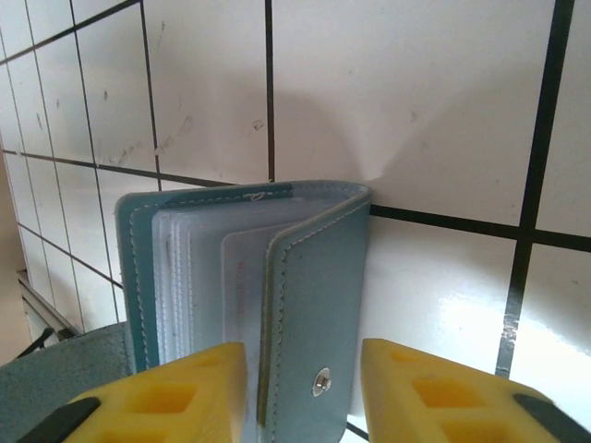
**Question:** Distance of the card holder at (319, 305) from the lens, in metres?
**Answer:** Roughly 0.108 metres.

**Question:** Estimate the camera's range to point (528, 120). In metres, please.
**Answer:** Roughly 0.096 metres.

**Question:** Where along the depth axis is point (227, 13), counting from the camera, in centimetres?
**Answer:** Roughly 16.0 centimetres.

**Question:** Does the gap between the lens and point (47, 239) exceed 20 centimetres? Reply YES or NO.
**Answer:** YES.

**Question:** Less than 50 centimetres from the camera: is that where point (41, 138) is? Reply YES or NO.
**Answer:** YES.

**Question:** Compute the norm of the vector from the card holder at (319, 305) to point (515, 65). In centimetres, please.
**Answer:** Roughly 8.4 centimetres.

